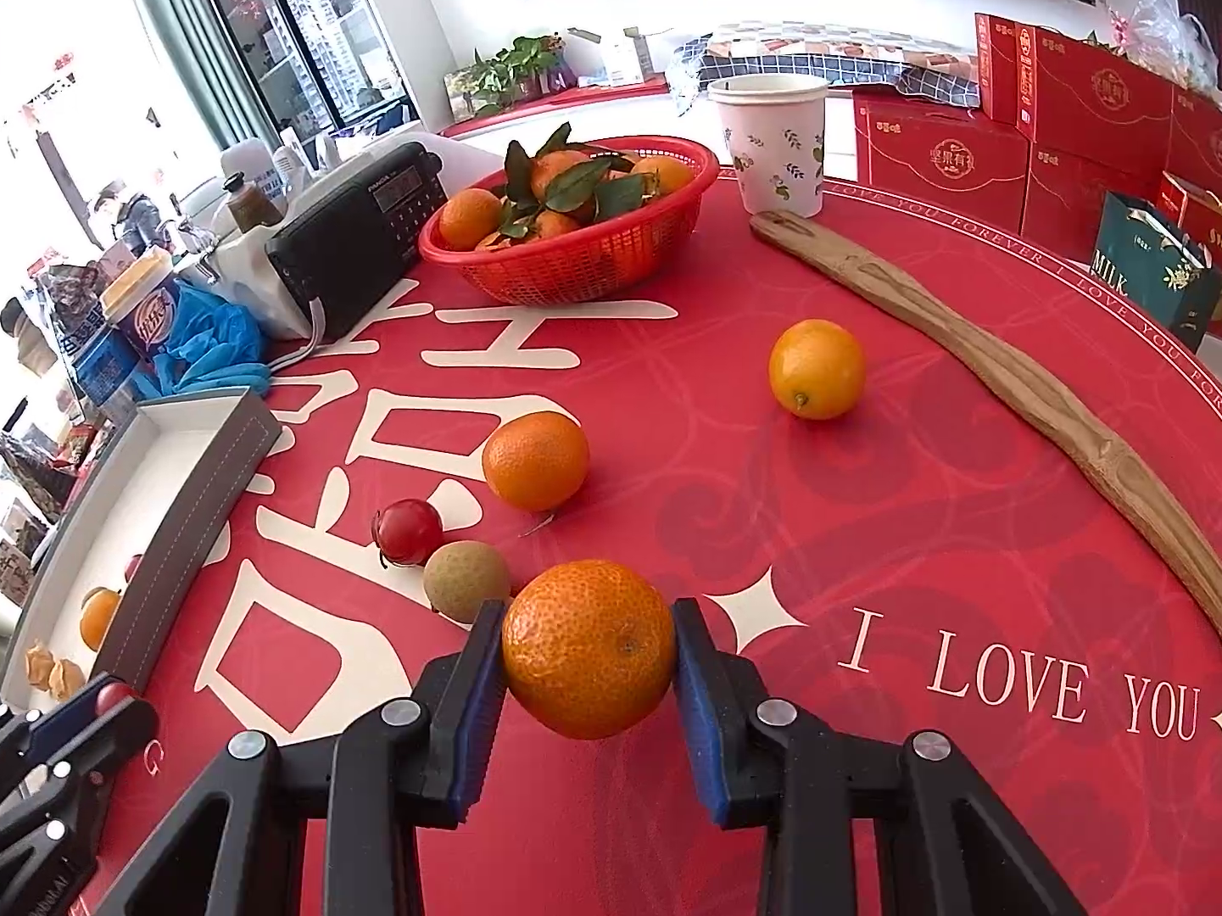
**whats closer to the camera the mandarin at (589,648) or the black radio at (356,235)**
the mandarin

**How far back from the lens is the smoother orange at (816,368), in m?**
0.153 m

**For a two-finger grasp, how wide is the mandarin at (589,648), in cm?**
3.4 cm

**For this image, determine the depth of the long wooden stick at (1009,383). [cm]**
14.8 cm

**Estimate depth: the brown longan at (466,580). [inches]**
5.8 in

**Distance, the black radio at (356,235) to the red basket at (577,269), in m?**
0.188 m

